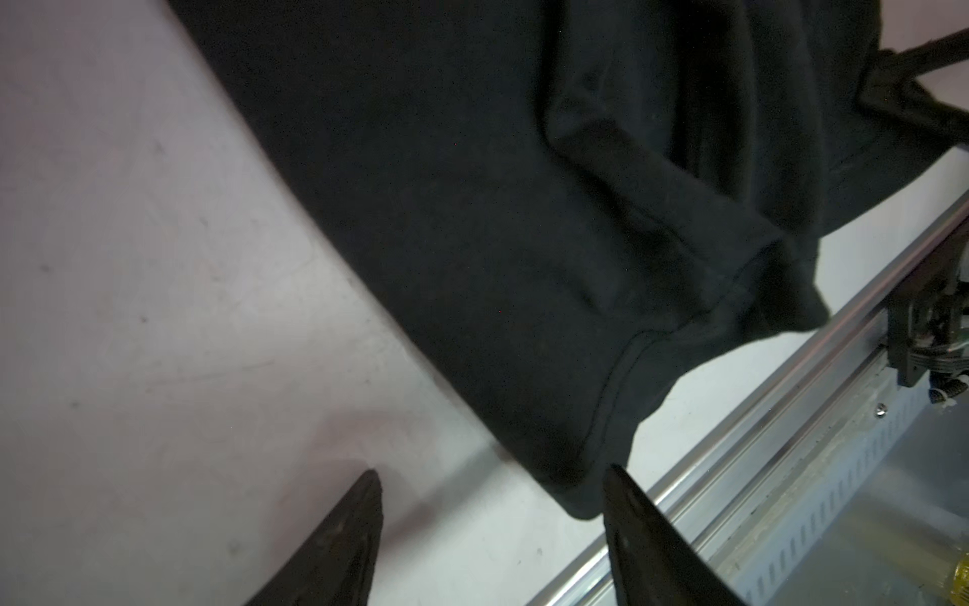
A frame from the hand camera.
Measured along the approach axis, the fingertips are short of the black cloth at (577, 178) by 36 millimeters.
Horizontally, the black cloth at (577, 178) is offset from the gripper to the right.
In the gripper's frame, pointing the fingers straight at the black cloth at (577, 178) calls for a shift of 27 millimeters to the right and 73 millimeters up.
